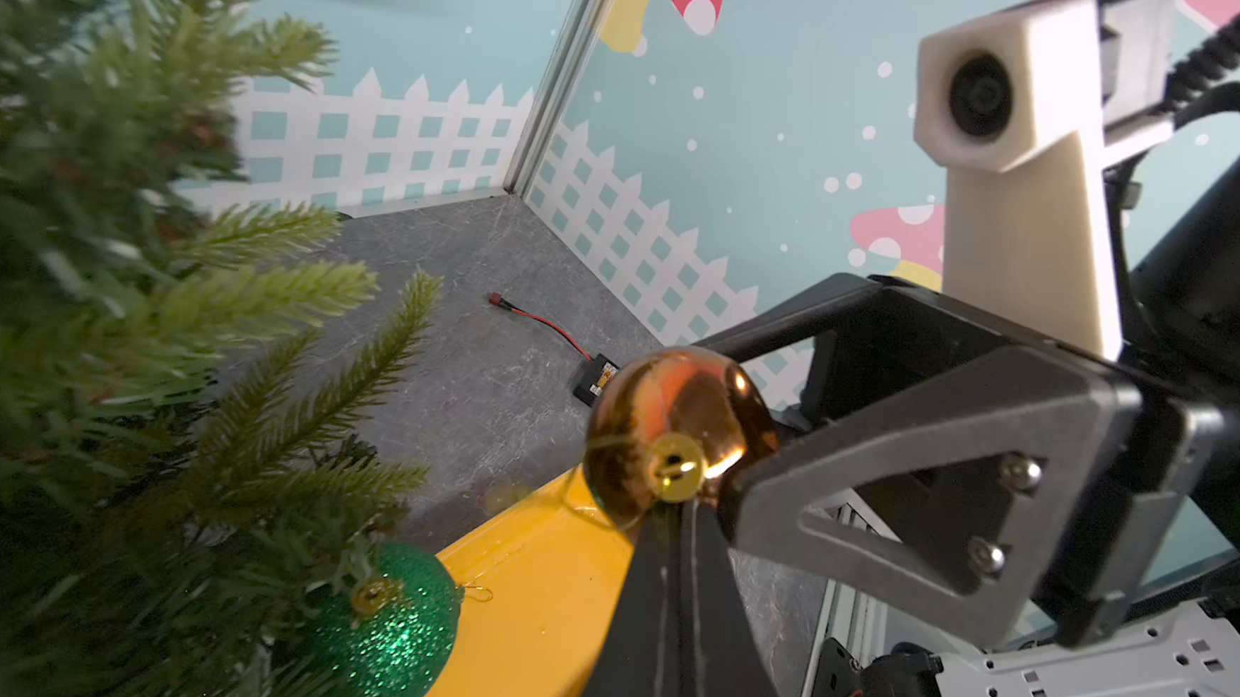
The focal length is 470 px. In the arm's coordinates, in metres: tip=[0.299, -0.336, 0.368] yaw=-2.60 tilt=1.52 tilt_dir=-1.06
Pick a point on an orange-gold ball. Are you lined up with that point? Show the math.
Orange-gold ball: pixel (680, 422)
Spot straight below the gripper: (674, 577)
Gap right in the picture ≈ -0.011 m
Gap up in the picture ≈ 0.019 m
Picture right, in the arm's axes = (cos(yaw), sin(yaw)) = (cos(-2.60), sin(-2.60)) = (-0.857, -0.516)
Picture up, in the arm's axes = (-sin(yaw), cos(yaw)) = (0.516, -0.857)
Move = gap right × picture right + gap up × picture up = -0.011 × (-0.857, -0.516) + 0.019 × (0.516, -0.857) = (0.019, -0.011) m
New position = tip + move = (0.299, -0.336) + (0.019, -0.011) = (0.318, -0.347) m
Distance to move = √(0.019² + (-0.011)²) = 0.022 m
Lined up (within 0.02 m)? 0.022 ≥ 0.02, so no
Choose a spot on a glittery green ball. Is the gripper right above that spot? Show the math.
Glittery green ball: pixel (388, 649)
Spot straight below the gripper: (674, 577)
Gap right in the picture ≈ -0.041 m
Gap up in the picture ≈ 0.025 m, ignoring height (the point only appears below the landing spot because of the viewpoint)
Picture right, in the arm's axes = (cos(yaw), sin(yaw)) = (cos(-2.60), sin(-2.60)) = (-0.857, -0.516)
Picture up, in the arm's axes = (-sin(yaw), cos(yaw)) = (0.516, -0.857)
Move = gap right × picture right + gap up × picture up = -0.041 × (-0.857, -0.516) + 0.025 × (0.516, -0.857) = (0.048, 0.000) m
New position = tip + move = (0.299, -0.336) + (0.048, 0.000) = (0.347, -0.336) m
Distance to move = √(0.048² + 0.000²) = 0.048 m
Lined up (within 0.02 m)? 0.048 ≥ 0.02, so no
